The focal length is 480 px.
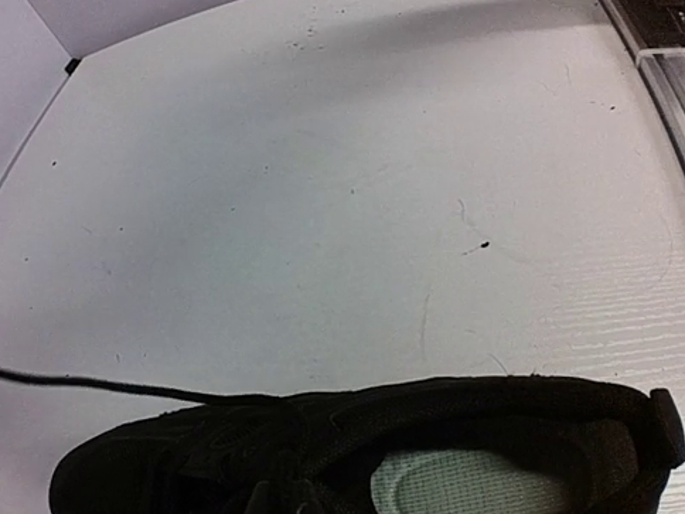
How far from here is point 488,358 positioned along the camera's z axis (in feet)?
0.766

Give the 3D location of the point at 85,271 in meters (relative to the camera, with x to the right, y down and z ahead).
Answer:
(-0.214, 0.012, 0.363)

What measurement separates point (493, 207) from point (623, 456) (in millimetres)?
172

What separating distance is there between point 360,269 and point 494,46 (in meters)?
0.229

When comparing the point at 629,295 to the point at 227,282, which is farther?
the point at 227,282

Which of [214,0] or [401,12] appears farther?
[214,0]

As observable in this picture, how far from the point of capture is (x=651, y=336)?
0.211 meters

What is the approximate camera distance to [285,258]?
306 millimetres

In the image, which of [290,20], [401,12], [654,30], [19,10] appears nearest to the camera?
[654,30]

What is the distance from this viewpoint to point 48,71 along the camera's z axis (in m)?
0.650

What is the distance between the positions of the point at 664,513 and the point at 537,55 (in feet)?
1.064

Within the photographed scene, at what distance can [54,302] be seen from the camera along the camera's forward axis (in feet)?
1.165

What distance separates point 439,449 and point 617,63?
316mm

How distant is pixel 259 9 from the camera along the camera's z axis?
1.734ft

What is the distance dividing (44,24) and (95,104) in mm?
280

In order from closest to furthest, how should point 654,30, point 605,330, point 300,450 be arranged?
point 300,450
point 605,330
point 654,30

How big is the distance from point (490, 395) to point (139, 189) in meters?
0.358

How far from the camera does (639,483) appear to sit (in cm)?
9.4

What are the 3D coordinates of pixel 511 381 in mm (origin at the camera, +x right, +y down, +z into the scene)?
(53, 39, 142)

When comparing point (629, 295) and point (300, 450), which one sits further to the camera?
point (629, 295)

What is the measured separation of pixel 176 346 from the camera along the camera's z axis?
0.964ft

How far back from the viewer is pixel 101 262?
14.25 inches

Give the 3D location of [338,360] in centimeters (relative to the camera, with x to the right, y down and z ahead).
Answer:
(-0.1, 5.6, 25.8)
